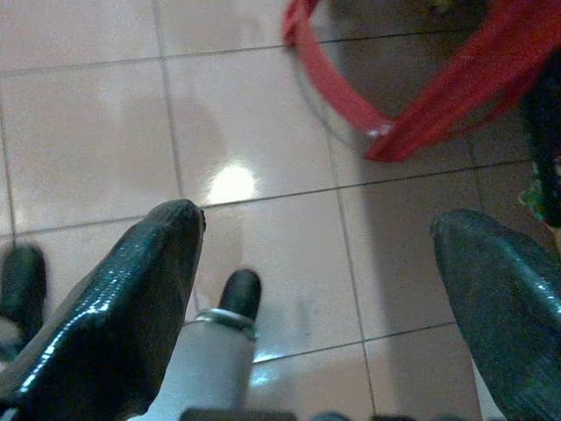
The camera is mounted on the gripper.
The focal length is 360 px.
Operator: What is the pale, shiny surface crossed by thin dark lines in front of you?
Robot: A tiled floor
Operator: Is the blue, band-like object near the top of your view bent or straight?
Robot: The band-like object near the top is bent, but it is red, not blue.
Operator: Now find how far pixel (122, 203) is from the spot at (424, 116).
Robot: About 53.5 centimetres, straight-line.
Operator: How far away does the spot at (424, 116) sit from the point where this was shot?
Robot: Around 51.1 centimetres.
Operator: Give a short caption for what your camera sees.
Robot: Dark gripper fingers above a shiny floor
